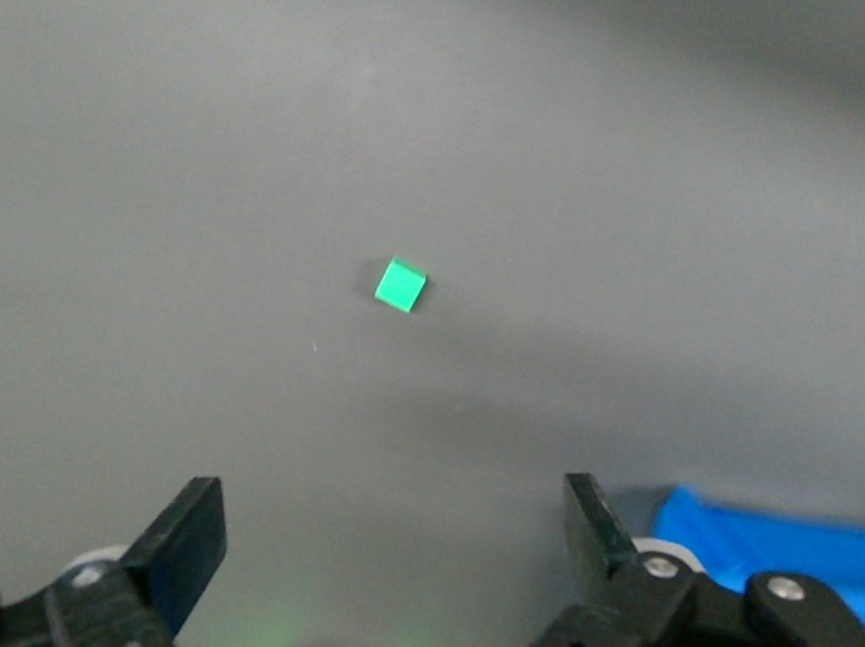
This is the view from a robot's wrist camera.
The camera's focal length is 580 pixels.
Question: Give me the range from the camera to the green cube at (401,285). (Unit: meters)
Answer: 0.567 m.

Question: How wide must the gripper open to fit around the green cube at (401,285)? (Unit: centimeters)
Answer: 3.9 cm.

